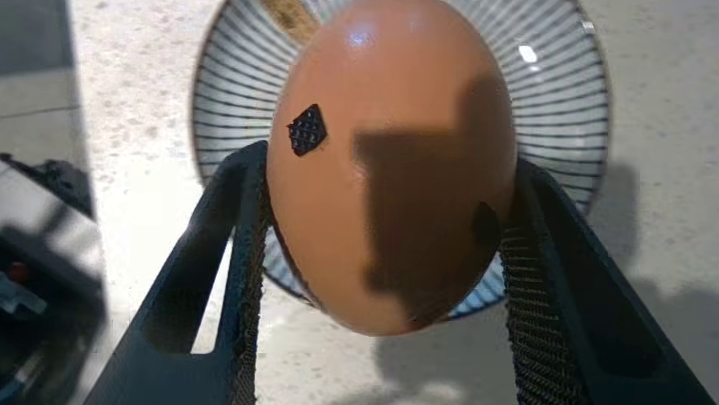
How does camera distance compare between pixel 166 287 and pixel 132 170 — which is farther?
pixel 132 170

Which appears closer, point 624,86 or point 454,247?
point 454,247

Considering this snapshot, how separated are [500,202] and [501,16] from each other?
20.7cm

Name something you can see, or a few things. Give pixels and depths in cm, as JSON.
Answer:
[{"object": "egg", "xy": [392, 161], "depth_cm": 9.6}]

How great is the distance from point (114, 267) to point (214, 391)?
24.8cm

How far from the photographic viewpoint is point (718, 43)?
0.306m

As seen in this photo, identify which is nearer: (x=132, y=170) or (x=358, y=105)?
(x=358, y=105)

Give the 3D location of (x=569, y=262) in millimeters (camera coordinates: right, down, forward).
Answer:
(33, 10, 105)

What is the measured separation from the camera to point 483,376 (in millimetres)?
305

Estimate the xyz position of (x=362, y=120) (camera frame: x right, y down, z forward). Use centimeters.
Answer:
(0.0, -1.2, 9.6)

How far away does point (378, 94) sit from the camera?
0.318 ft

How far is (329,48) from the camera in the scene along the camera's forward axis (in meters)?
0.105

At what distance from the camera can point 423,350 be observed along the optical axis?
0.998 feet

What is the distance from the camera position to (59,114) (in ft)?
3.580

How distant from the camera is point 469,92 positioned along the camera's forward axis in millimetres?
101

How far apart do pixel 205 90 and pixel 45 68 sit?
3.138 ft

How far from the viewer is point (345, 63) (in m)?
0.101

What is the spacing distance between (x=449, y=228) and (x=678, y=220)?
9.61 inches
